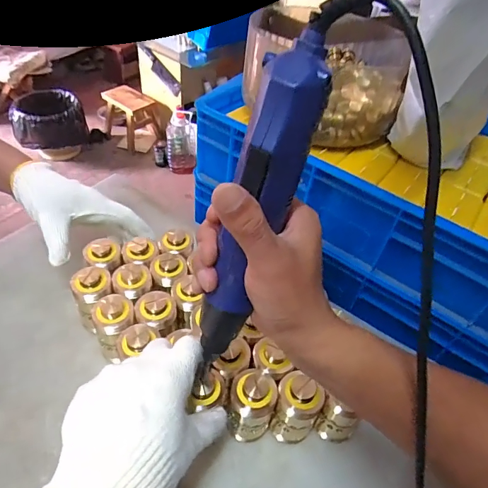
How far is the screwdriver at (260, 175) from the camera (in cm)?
25.3
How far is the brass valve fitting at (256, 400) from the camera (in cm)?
36.9
